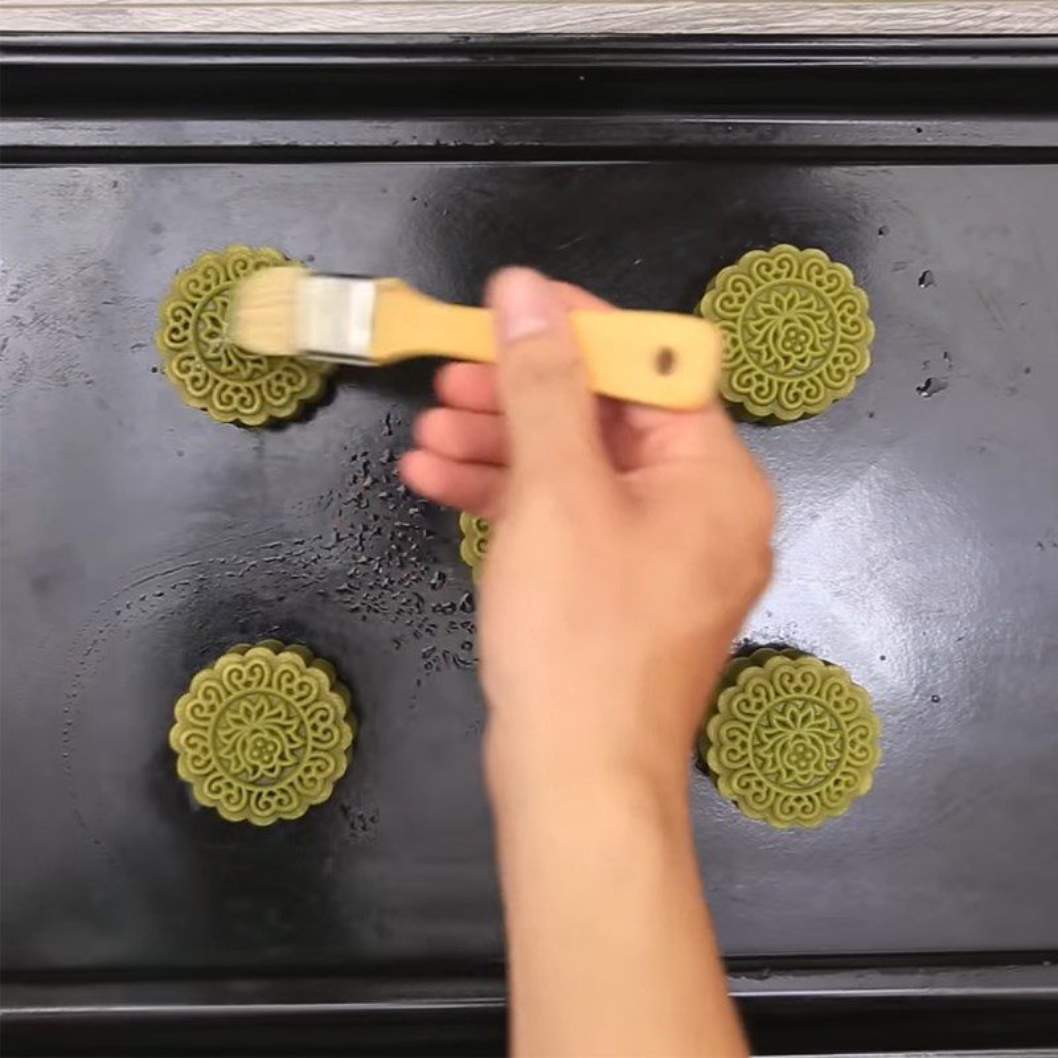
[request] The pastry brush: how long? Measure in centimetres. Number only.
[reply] 17.0
